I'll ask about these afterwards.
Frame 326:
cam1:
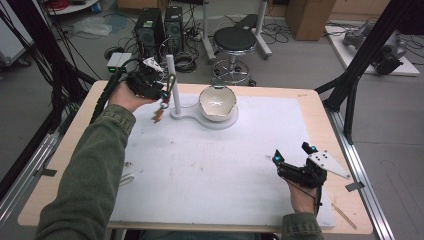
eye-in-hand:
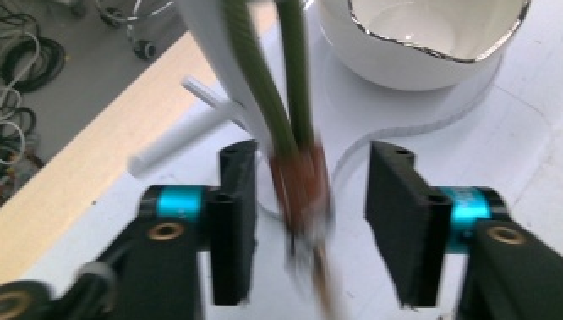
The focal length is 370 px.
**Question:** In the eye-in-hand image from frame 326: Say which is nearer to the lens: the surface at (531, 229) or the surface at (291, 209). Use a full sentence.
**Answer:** Between the surface at (291, 209) and the surface at (531, 229), the nearer to the camera turns out to be the surface at (291, 209).

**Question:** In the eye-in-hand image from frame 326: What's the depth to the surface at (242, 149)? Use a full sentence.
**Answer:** The surface at (242, 149) appears at a camera distance of 11.1 cm.

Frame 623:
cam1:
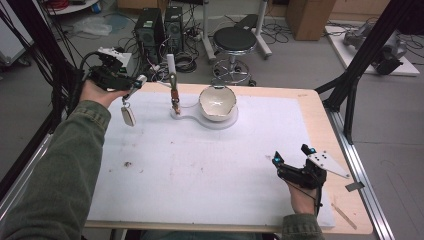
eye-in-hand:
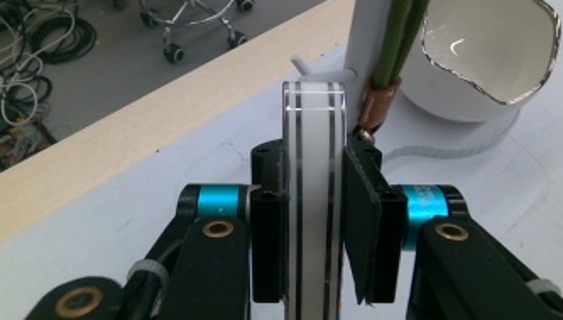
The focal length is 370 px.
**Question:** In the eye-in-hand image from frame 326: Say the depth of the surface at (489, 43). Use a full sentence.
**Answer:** Seen from the camera, the surface at (489, 43) lies at a depth of 24.6 cm.

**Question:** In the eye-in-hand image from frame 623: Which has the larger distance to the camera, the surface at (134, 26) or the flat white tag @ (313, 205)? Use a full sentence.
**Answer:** Comparing how far the surface at (134, 26) and the flat white tag @ (313, 205) are from the camera, the farther is the surface at (134, 26).

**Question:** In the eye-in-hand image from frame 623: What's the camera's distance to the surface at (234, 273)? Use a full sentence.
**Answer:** The camera's distance to the surface at (234, 273) comes out to 6.1 cm.

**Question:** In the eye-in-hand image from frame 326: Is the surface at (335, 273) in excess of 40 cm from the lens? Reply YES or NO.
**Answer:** NO

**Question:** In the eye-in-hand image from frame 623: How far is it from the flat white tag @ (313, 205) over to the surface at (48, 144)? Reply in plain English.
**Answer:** Straight-line distance, the flat white tag @ (313, 205) to the surface at (48, 144): 122.1 cm.

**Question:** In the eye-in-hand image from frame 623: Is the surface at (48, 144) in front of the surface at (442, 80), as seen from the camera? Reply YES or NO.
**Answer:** NO

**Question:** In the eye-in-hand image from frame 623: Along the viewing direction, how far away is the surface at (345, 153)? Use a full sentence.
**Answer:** The surface at (345, 153) has a depth from the camera of 9.4 cm.

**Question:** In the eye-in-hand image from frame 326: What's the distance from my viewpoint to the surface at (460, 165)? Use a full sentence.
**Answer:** The surface at (460, 165) lies at roughly 26.4 cm from the camera.

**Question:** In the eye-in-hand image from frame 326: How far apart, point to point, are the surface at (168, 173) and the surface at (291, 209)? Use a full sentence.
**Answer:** The 3D distance between the surface at (168, 173) and the surface at (291, 209) comes to 19.2 cm.

